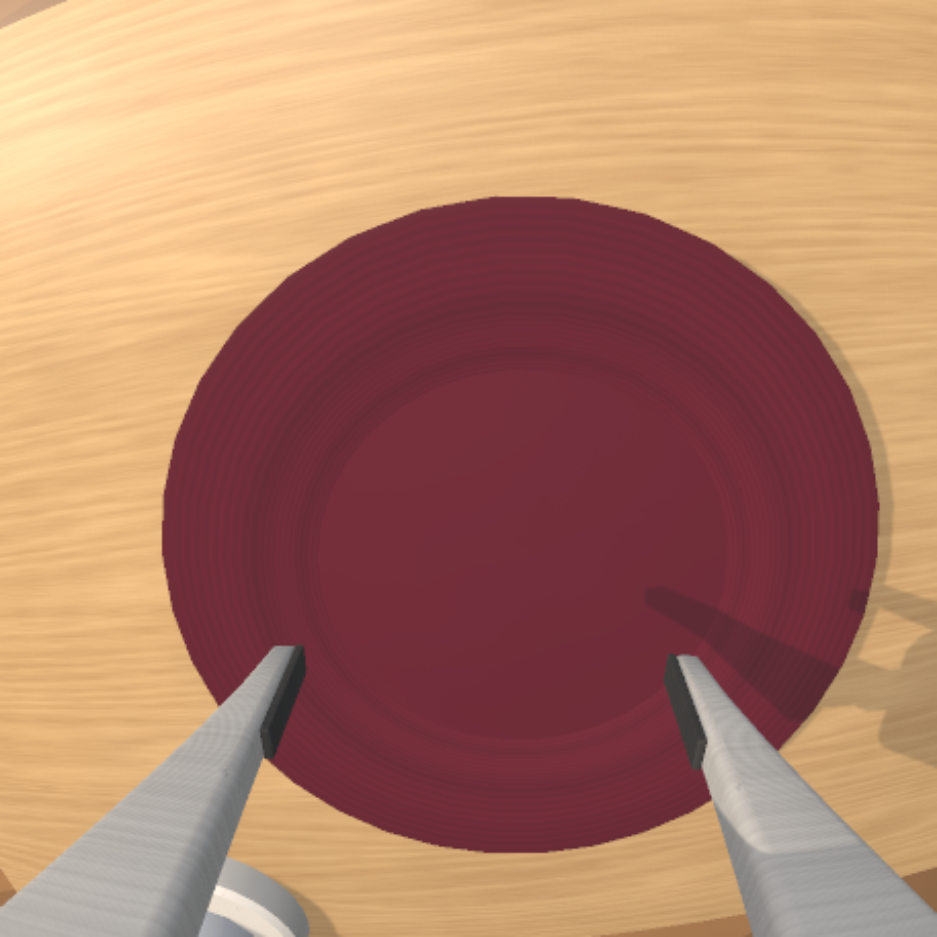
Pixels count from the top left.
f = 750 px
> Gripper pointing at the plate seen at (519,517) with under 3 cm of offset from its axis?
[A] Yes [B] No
A
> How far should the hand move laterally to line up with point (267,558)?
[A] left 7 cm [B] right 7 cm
A
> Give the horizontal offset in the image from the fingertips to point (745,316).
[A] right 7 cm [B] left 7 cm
A
